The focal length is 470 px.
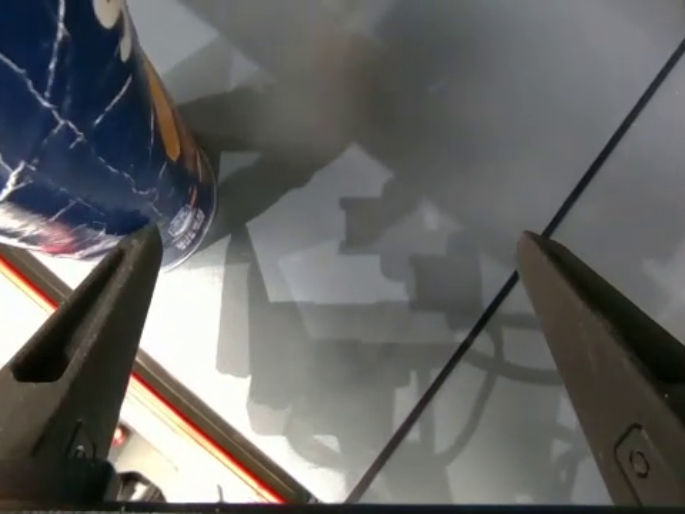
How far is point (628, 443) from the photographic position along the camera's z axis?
8.3 cm

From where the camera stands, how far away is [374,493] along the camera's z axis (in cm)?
18.7

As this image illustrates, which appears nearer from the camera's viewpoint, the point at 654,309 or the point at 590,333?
the point at 590,333

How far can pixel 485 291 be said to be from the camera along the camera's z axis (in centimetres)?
20.6

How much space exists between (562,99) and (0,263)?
0.255 meters

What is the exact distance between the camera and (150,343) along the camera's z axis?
186mm

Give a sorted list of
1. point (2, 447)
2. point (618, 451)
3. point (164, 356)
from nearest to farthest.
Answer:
point (2, 447) < point (618, 451) < point (164, 356)

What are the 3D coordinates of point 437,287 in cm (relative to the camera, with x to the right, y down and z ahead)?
(4.0, 1.3, 20.4)

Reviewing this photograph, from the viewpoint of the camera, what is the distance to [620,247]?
0.214m

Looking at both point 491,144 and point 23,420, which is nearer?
point 23,420

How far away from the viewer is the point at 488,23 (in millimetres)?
222

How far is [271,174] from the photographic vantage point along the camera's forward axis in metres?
0.204

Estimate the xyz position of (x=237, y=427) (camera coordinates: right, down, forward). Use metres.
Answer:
(-0.043, 0.069, 0.185)

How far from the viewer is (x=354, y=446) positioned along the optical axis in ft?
0.617

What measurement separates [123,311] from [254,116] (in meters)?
0.138

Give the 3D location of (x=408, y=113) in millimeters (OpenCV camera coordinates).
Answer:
(29, -65, 213)

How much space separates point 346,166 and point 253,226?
4.9 cm

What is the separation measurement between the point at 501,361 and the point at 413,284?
4.9cm

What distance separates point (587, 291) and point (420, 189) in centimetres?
12.0

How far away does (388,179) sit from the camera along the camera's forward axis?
209 millimetres

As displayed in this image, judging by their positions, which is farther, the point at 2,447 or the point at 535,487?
the point at 535,487

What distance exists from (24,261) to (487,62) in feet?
0.724

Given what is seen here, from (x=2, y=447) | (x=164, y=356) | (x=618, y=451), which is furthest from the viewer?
(x=164, y=356)
